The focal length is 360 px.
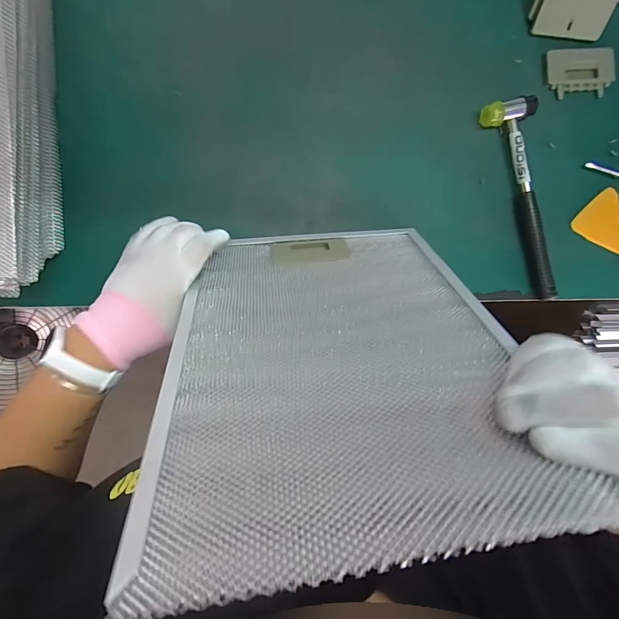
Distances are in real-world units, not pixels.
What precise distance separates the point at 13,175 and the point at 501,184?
53.3 cm

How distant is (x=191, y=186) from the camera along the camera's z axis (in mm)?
422

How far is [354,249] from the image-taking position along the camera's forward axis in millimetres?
405

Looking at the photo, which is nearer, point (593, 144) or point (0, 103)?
point (0, 103)

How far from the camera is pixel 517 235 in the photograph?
1.462 ft

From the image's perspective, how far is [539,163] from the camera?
0.456 metres

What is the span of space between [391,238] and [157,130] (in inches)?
11.47

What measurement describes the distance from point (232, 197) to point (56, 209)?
19.7 cm

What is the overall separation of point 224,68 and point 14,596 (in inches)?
19.30

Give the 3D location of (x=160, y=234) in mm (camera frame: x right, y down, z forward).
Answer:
(-148, -75, 357)

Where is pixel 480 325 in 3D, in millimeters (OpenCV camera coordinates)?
(134, 12, 280)

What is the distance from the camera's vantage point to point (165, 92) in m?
0.402

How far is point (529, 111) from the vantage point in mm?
427

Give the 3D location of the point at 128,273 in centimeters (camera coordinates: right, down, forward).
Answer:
(-17.0, -3.4, 33.6)

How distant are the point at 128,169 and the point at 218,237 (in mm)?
142

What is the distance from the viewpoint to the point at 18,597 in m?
0.179

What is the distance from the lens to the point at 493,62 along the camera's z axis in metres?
0.444

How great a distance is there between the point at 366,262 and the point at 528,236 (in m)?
0.217

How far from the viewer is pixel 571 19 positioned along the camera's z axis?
0.427 m

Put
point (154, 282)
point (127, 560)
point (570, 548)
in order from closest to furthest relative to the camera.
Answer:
point (127, 560)
point (570, 548)
point (154, 282)

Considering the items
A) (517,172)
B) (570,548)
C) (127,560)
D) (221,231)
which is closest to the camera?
(127,560)

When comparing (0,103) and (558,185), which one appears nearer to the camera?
(0,103)

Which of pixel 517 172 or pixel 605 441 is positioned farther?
pixel 517 172
